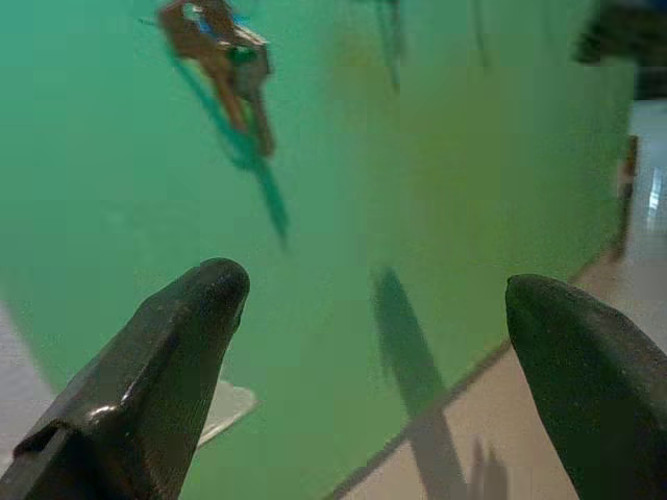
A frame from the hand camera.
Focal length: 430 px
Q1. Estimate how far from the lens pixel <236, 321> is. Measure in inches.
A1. 3.8 in

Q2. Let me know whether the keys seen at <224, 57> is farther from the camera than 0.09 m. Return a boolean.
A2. true

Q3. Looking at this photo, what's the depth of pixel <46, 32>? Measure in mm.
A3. 127 mm

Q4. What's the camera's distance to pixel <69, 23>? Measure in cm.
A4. 12.9 cm

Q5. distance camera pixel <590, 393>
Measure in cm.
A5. 7.0 cm

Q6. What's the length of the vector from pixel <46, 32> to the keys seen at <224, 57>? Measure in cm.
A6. 5.3 cm

